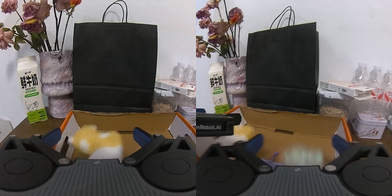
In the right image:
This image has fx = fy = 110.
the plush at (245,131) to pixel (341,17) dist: 19.7 inches.
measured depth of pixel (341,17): 12.7 inches.
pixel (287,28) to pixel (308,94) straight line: 8.5 inches.
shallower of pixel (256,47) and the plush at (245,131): The plush at (245,131).
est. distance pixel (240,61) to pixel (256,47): 3.5 inches.
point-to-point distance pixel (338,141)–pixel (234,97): 17.4 inches.
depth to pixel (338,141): 4.3 inches.
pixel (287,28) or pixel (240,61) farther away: Pixel (240,61).
